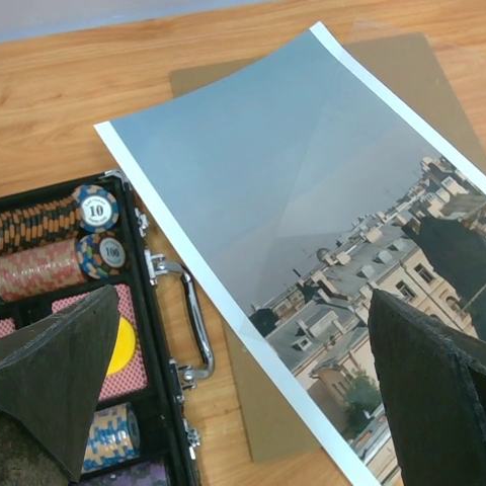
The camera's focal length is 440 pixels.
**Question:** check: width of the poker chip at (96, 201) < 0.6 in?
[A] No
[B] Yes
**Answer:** [A] No

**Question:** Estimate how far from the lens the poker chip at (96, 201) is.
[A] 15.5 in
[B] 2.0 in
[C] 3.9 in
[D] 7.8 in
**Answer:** [A] 15.5 in

